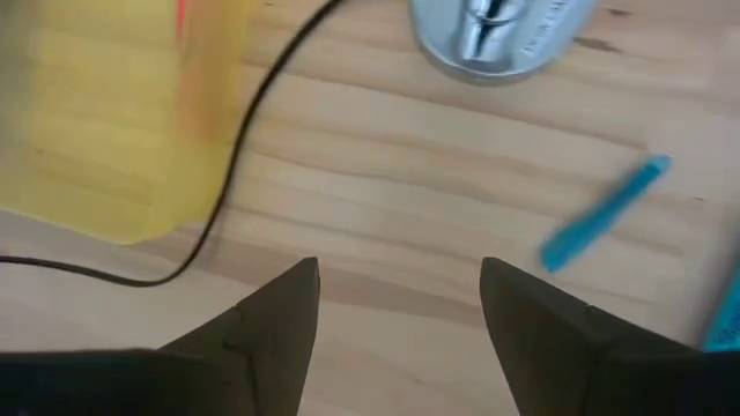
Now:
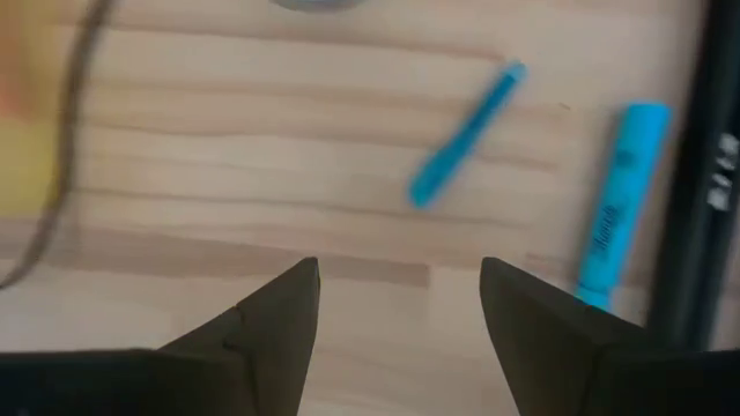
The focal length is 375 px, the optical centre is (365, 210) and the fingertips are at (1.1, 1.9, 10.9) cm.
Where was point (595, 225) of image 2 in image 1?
[723, 316]
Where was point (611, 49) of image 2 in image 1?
out of view
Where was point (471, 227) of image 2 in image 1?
[595, 296]
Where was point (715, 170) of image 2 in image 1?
out of view
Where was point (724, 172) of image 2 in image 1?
out of view
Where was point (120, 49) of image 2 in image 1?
[294, 92]
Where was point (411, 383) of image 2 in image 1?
out of view
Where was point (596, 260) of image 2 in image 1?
[719, 346]
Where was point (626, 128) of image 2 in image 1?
out of view
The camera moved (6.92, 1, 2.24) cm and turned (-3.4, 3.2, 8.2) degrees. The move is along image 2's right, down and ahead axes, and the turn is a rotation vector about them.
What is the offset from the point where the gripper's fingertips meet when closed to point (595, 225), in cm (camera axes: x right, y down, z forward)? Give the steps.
Match in image 1: (723, 316)
Lens distortion: small
Corrected for the turn = (723, 316) rotated by (3.4, -3.2, -8.2) degrees = (691, 241)
Parallax in x = 691 - 595 = 96 px
Pixels from centre = 691 - 365 = 326 px
Depth = (focal length · move right - pixels from centre · move ahead) / parallax = (375 · 6.92 - 326 · 2.24) / 96 = (2595 - 730.24) / 96 = 1864.76 / 96 = 19.4 cm
Right of the camera = (x - centre x) · depth / focal length = (595 - 365) · 19.4 / 375 = 11.9 cm
Down from the camera = (y - centre y) · depth / focal length = (225 - 210) · 19.4 / 375 = 0.8 cm
From the fingertips = (right, down, depth) - fingertips = (11.9, 0.8, 19.4) - (1.1, 1.9, 10.9) = (10.8, -1.1, 8.5) cm
Between the fingers? no
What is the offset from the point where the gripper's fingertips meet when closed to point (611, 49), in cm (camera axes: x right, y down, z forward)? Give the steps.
Match in image 1: out of view, so can't triangulate
Estimated depth ≈ 18.9 cm
Right of the camera ≈ 12.5 cm
Down from the camera ≈ -8.3 cm
From the fingertips = (right, down, depth) - fingertips = (12.5, -8.3, 18.9) - (1.1, 1.9, 10.9) = (11.4, -10.2, 8.0) cm
Between the fingers? no
